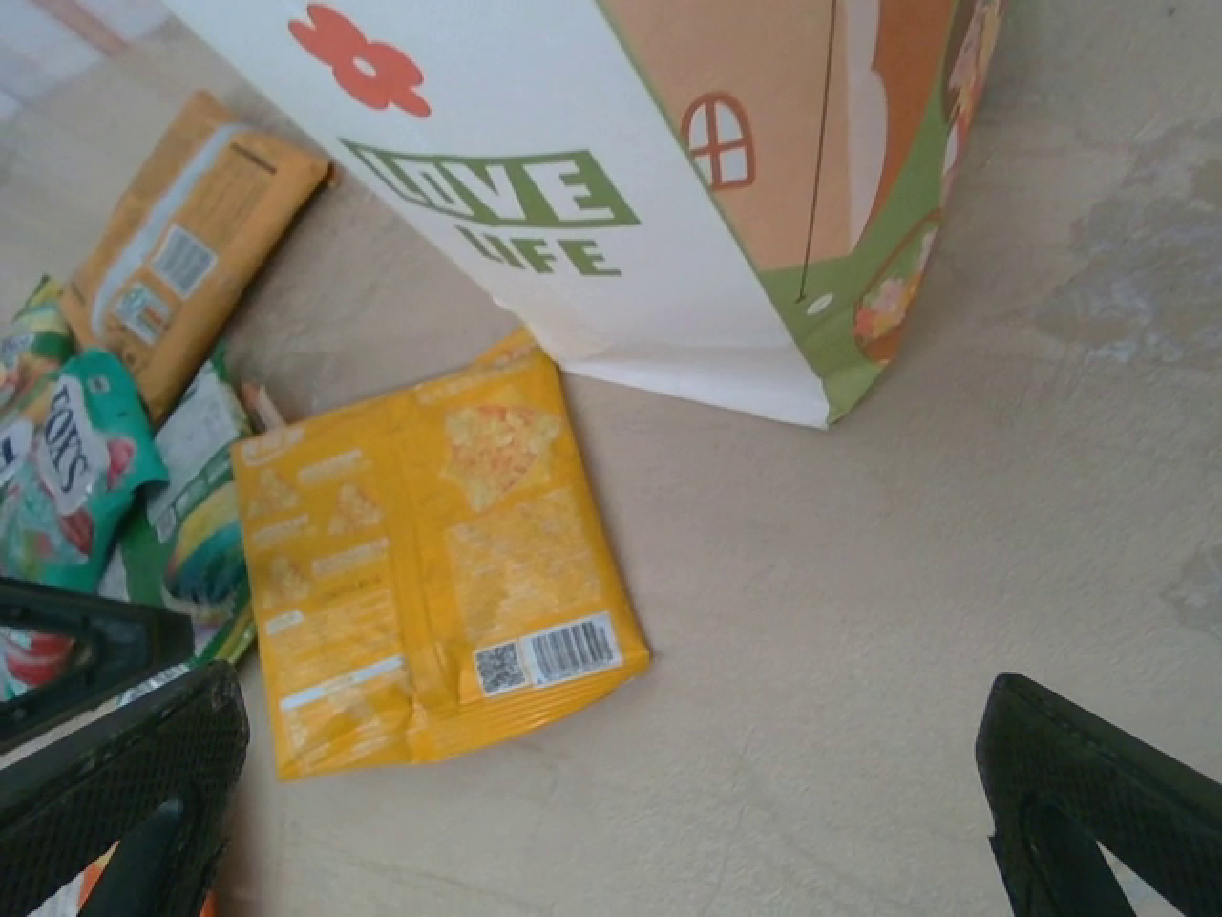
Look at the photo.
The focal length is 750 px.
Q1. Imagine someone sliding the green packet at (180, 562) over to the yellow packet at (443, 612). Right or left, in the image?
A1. Right

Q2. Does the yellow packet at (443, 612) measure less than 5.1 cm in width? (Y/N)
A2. N

